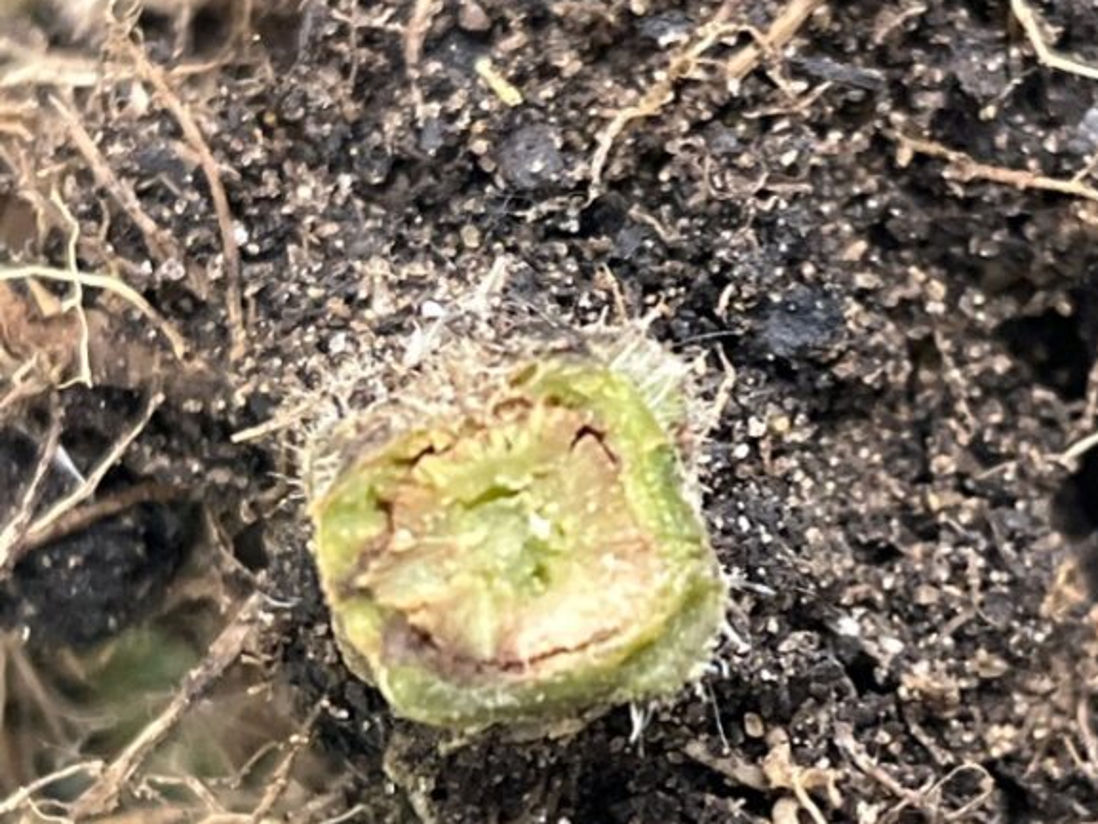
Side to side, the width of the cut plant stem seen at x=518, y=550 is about 1 cm.
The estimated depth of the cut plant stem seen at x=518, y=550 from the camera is 7 cm.
